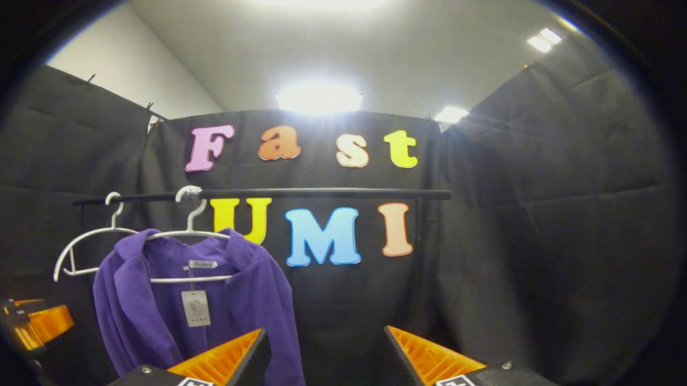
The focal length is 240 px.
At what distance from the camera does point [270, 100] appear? 315.5 cm
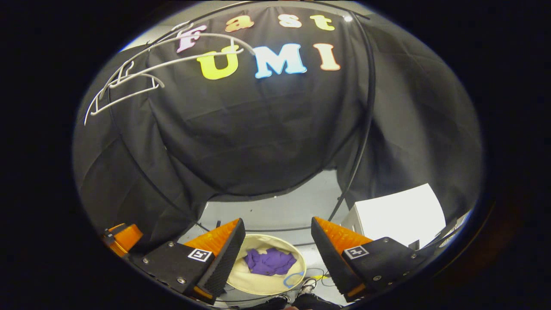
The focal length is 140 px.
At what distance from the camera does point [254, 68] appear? 76.6 cm
